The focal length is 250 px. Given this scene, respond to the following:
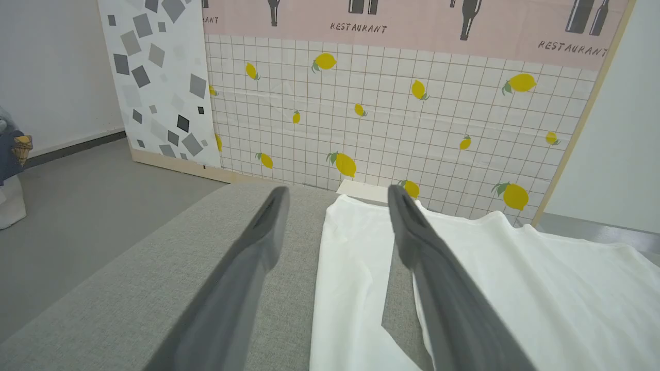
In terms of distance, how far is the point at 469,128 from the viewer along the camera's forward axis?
0.81m

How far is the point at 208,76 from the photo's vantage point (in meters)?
0.99

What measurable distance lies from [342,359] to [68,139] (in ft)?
6.21

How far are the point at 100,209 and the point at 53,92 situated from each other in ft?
2.57

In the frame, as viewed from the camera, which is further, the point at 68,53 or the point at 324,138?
the point at 68,53

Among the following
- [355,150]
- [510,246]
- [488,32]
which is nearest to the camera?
[510,246]

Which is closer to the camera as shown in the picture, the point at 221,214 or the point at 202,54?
the point at 221,214

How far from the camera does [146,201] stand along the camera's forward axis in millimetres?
1065

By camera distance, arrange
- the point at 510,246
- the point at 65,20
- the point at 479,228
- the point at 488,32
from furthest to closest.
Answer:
the point at 65,20 → the point at 488,32 → the point at 479,228 → the point at 510,246

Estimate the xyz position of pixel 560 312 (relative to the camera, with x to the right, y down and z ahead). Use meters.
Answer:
(0.234, 0.136, 0.240)

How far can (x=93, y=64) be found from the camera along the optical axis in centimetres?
135.7

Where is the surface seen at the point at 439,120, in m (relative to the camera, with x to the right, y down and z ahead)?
(0.365, -0.184, 0.824)

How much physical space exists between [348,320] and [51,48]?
1.85 meters

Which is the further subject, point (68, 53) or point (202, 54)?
point (68, 53)

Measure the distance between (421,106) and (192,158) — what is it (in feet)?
3.38

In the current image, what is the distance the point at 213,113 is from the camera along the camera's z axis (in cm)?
106.1

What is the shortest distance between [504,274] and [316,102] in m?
0.77

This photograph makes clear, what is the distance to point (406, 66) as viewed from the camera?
789 millimetres

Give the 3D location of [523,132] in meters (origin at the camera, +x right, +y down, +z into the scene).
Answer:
(0.604, -0.136, 0.766)

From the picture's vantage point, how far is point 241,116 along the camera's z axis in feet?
3.38

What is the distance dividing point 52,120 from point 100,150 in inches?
11.35

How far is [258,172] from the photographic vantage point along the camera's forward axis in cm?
112.6

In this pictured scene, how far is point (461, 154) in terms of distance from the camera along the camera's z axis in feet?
2.78
